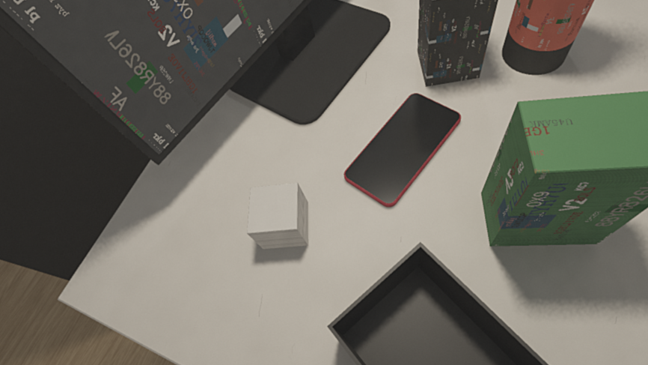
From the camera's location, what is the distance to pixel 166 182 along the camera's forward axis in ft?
1.66

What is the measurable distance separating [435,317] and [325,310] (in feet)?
0.36

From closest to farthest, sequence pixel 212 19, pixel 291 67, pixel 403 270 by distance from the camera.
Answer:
pixel 403 270
pixel 212 19
pixel 291 67

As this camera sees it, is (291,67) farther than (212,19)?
Yes

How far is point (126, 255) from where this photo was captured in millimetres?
467

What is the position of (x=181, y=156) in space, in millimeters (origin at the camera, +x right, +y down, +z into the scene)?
(-195, -36, 522)

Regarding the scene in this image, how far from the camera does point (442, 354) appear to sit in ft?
1.15

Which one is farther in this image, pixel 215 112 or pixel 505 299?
pixel 215 112

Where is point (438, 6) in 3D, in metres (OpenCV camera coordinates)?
(0.119, -0.182, 0.393)

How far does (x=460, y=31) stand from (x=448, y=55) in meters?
0.04

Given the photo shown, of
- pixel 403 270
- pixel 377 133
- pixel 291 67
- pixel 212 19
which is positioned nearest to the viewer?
pixel 403 270

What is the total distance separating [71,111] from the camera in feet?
2.24

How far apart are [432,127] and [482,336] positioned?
236 mm

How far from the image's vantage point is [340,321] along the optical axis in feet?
1.06

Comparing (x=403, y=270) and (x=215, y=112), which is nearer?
(x=403, y=270)

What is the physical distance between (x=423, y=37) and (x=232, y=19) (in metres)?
0.23

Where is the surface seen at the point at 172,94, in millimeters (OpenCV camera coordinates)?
(-158, -92, 399)

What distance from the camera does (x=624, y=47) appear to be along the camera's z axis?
1.546ft

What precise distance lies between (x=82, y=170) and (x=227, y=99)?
1.249 feet

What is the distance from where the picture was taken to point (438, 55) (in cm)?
45.3

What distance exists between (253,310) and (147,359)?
832 millimetres

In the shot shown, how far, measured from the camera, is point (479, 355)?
34.5 cm

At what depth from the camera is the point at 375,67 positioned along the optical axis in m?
0.53
